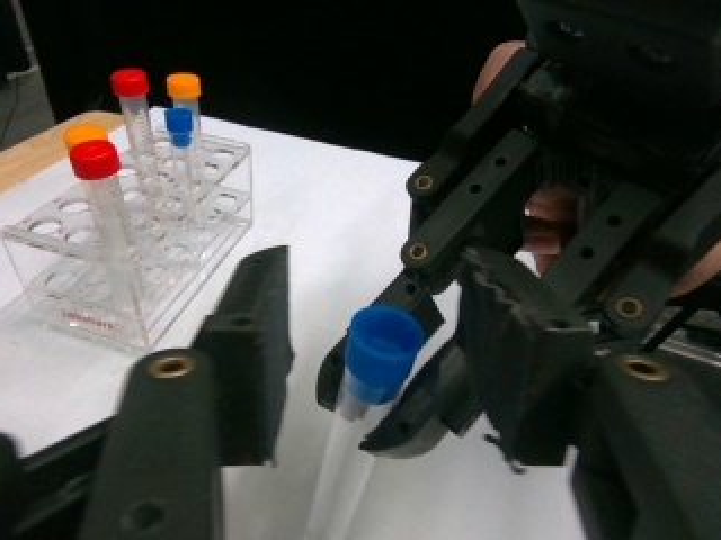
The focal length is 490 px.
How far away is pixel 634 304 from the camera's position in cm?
11.3

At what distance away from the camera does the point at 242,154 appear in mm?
352

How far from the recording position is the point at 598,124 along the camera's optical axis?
0.421 ft

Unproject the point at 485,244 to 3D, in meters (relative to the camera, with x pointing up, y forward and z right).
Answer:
(0.008, 0.149, 0.037)

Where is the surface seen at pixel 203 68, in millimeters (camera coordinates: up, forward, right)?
(496, 1179, -385)

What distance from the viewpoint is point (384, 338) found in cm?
11.7

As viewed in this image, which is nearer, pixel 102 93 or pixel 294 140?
pixel 294 140

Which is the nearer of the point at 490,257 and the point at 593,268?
the point at 490,257

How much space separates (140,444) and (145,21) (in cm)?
139.4

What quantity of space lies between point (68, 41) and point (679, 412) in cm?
154.4

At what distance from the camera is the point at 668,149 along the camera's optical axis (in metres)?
0.119

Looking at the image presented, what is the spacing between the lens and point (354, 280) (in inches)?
14.27

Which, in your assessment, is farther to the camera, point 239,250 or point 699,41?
point 239,250

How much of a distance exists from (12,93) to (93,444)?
2.570 meters

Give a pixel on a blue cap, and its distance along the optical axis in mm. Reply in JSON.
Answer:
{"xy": [381, 349], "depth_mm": 114}

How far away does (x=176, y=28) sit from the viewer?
114.8 centimetres

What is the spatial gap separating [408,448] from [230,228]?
1.008 ft

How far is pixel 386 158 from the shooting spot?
1.701 feet
